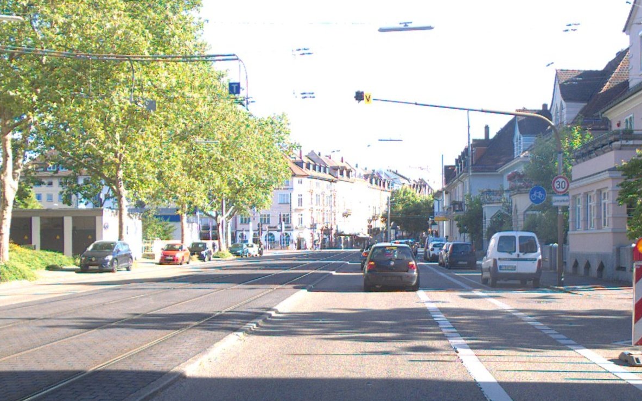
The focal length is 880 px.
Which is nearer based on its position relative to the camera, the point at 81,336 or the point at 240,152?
the point at 81,336

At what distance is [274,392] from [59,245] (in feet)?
190

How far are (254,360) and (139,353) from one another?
1.43 m

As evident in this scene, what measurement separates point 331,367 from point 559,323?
6.80 m

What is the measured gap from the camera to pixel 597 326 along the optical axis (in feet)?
50.1

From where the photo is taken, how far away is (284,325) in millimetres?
15695

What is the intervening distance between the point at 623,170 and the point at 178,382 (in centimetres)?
2159

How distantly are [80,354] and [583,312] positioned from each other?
1087 centimetres

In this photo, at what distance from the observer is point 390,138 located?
58.8m

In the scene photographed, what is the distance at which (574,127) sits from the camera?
42.8 m

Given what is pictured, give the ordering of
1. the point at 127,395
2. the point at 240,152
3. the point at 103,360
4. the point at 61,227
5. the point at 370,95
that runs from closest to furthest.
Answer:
the point at 127,395 < the point at 103,360 < the point at 370,95 < the point at 61,227 < the point at 240,152

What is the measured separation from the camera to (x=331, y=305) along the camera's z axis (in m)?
20.5

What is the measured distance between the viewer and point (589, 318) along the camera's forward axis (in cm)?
1678

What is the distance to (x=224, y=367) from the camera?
10593mm

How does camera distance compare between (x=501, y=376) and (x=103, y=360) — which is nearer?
(x=501, y=376)

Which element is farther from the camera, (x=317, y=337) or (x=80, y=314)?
(x=80, y=314)

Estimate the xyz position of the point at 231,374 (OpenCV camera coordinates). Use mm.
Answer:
(-1010, 1881, 9975)

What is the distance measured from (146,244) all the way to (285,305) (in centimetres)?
5623

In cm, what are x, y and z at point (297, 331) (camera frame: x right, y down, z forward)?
(-40, 210, 1473)

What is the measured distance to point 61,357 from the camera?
11027mm

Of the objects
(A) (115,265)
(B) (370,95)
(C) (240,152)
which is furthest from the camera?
(C) (240,152)

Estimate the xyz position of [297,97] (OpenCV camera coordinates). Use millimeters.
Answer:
(-692, -2980, 26956)

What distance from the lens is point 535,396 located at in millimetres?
8496
